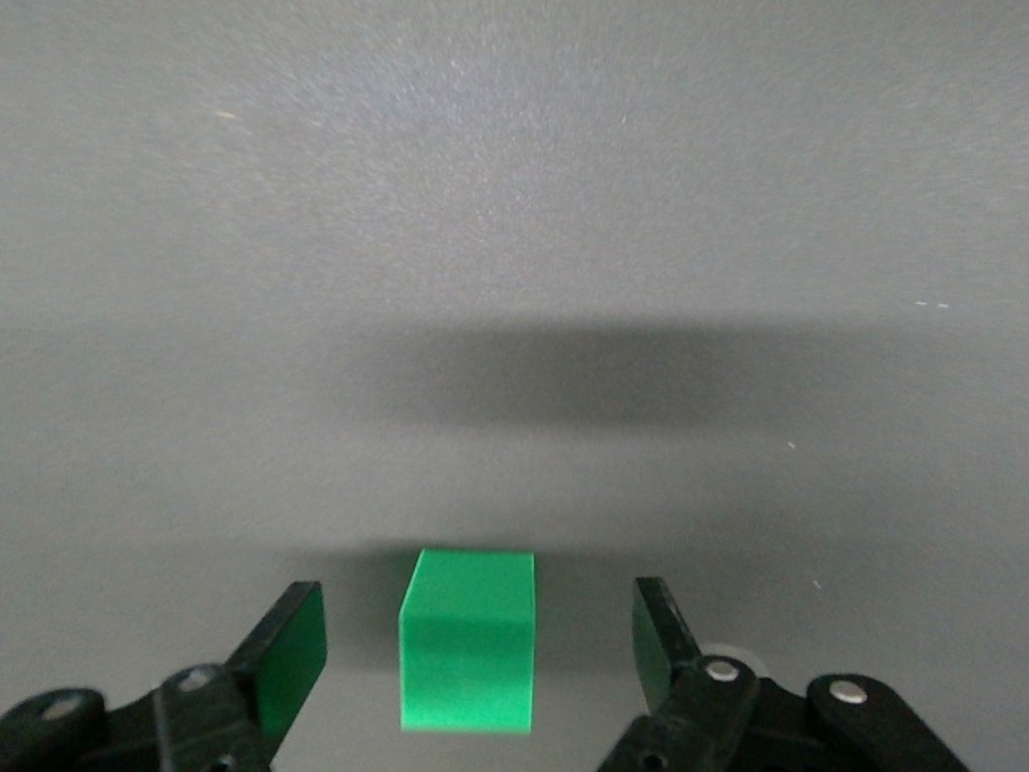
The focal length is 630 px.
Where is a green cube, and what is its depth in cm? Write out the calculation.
Location: (470, 640)
Opposite edges: (467, 550), (467, 732)
Size in the image = 732 - 550 = 182 px
Physical size ≈ 4.8 cm
Depth = focal length · physical size / size in the image = 630 · 4.8 / 182 = 16.6 cm
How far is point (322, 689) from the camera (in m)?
0.200
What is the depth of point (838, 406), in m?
0.178
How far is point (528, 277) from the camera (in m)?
0.171
